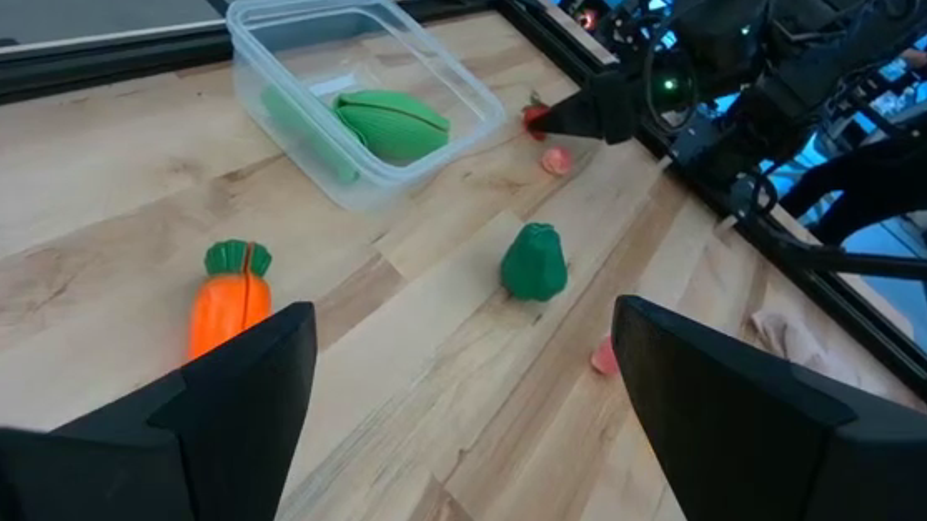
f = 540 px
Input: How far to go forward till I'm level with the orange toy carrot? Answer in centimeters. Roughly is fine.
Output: 14cm
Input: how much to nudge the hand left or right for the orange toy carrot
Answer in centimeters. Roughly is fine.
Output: 10cm left
